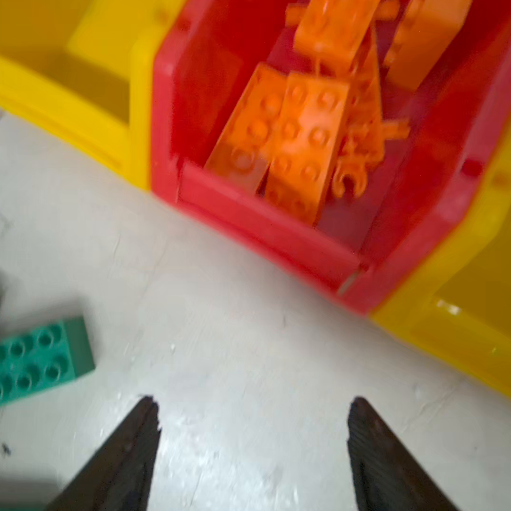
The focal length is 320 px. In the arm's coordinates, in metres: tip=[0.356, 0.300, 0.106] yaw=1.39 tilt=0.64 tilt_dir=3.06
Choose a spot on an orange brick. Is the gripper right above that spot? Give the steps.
Orange brick: at (433, 19)
Spot straight below the gripper: (262, 367)
Gap right in the image ≈ 0.081 m
Gap up in the image ≈ 0.149 m
Image right, in the arm's axes = (cos(yaw), sin(yaw)) = (cos(1.39), sin(1.39)) = (0.180, 0.984)
Image up, in the arm's axes = (-sin(yaw), cos(yaw)) = (-0.984, 0.180)
Move = gap right × image right + gap up × image up = 0.081 × (0.180, 0.984) + 0.149 × (-0.984, 0.180) = (-0.132, 0.107) m
Goal = tip + move = (0.356, 0.300) + (-0.132, 0.107) = (0.224, 0.407) m
Length of the move = √((-0.132)² + 0.107²) = 0.170 m
Lined up (within 0.02 m)? 0.170 ≥ 0.02, so no
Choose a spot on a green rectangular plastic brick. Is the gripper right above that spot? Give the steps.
Green rectangular plastic brick: at (8, 370)
Spot straight below the gripper: (262, 367)
Gap right in the image ≈ -0.136 m
Gap up in the image ≈ 0.002 m
Image right, in the arm's axes = (cos(yaw), sin(yaw)) = (cos(1.39), sin(1.39)) = (0.180, 0.984)
Image up, in the arm's axes = (-sin(yaw), cos(yaw)) = (-0.984, 0.180)
Move = gap right × image right + gap up × image up = -0.136 × (0.180, 0.984) + 0.002 × (-0.984, 0.180) = (-0.026, -0.133) m
Goal = tip + move = (0.356, 0.300) + (-0.026, -0.133) = (0.330, 0.167) m
Length of the move = √((-0.026)² + (-0.133)²) = 0.136 m
Lined up (within 0.02 m)? 0.136 ≥ 0.02, so no
